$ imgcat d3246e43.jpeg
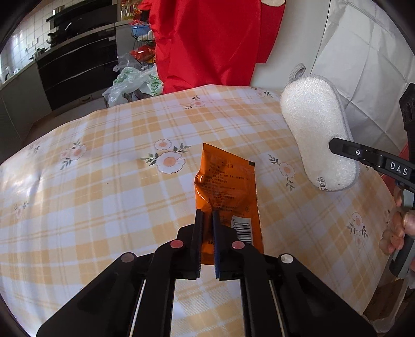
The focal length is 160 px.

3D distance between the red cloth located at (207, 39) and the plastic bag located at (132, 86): 702mm.
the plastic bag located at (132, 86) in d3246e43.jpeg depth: 764mm.
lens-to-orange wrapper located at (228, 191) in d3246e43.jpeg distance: 145mm.
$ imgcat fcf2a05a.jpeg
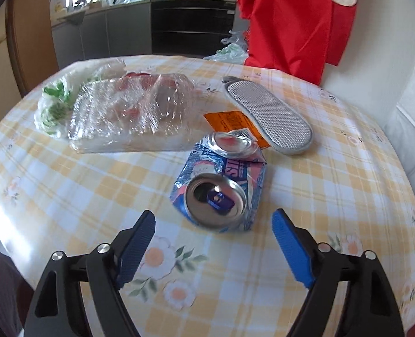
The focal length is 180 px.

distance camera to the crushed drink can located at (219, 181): 156mm.
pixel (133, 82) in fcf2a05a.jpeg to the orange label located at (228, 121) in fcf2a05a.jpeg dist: 143mm.
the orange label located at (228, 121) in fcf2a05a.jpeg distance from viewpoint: 237mm.
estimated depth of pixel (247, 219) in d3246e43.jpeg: 135mm.
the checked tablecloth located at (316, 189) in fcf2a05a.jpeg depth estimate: 189mm.
